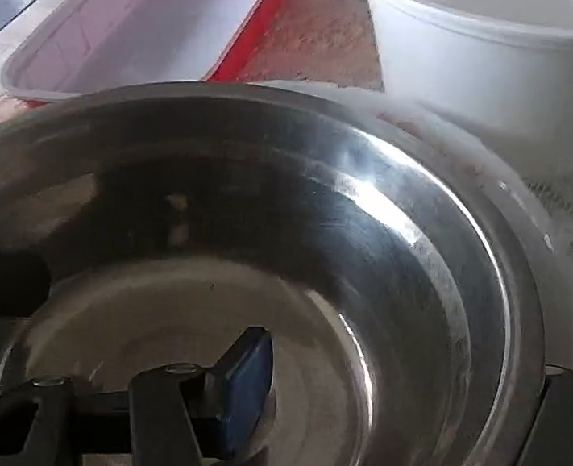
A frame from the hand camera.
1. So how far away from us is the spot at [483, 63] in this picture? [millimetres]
176mm
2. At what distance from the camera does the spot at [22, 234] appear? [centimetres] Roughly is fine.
16cm
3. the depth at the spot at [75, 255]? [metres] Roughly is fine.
0.17m
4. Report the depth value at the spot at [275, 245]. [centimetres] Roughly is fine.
17cm
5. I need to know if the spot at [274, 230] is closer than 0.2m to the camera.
Yes
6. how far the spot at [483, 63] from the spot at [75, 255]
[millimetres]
138mm
